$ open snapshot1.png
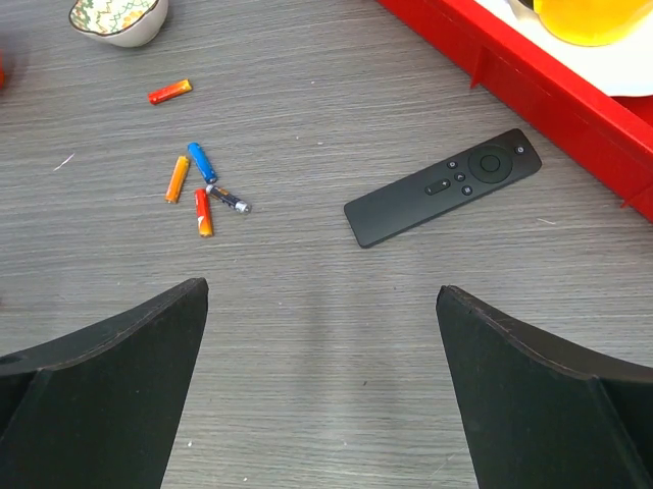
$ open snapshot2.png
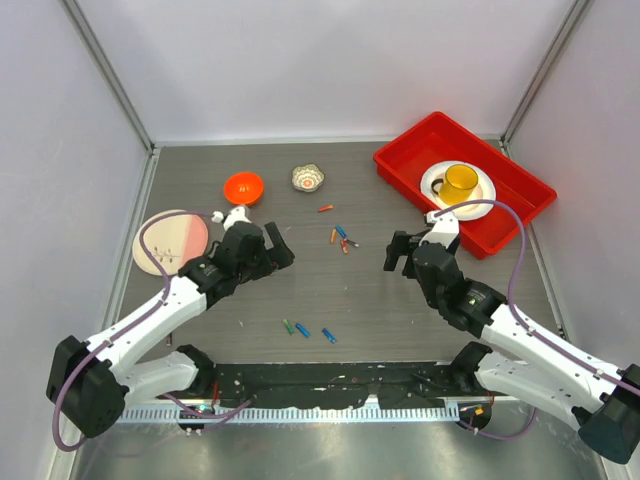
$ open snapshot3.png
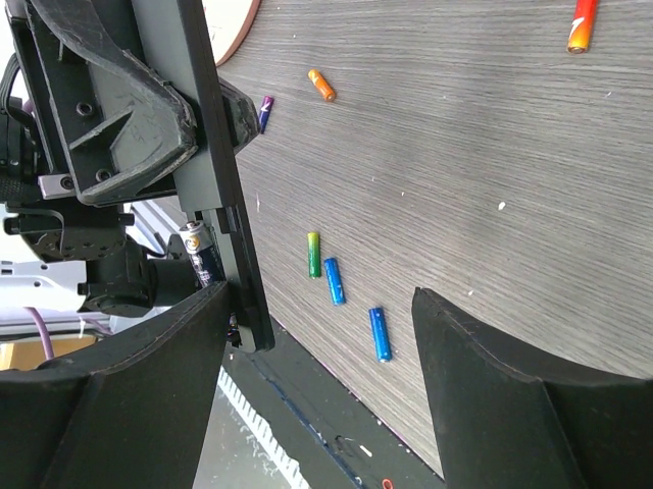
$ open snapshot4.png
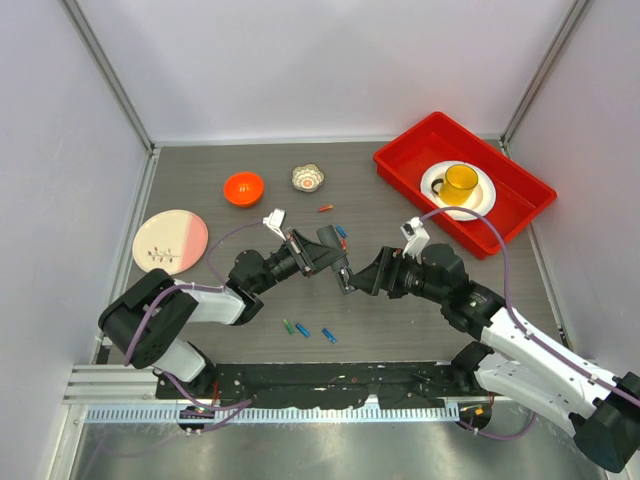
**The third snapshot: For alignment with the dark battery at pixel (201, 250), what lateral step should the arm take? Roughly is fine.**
4 cm to the left, more or less.

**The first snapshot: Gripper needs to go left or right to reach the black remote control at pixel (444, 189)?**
I'm going with right.

